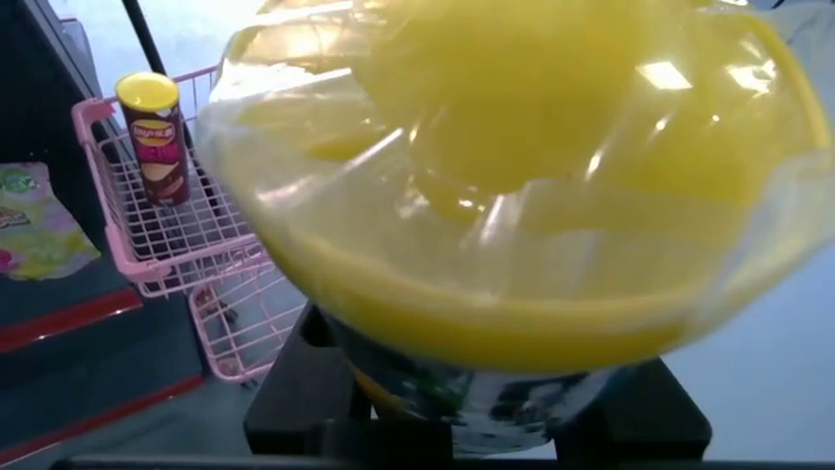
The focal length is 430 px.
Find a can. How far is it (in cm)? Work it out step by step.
Position in the image: (146, 89)
Edge pixels: (132, 145), (182, 130)
Size in pixels = √((182 − 132)² + (145 − 130)²) = 52 px
Real size ≈ 6.7 cm
Depth = focal length × real size ÷ size in pixels = 430 × 6.7 ÷ 52 = 55.4 cm
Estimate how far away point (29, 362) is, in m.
0.973
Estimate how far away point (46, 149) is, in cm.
75.0
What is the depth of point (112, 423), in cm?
101.6
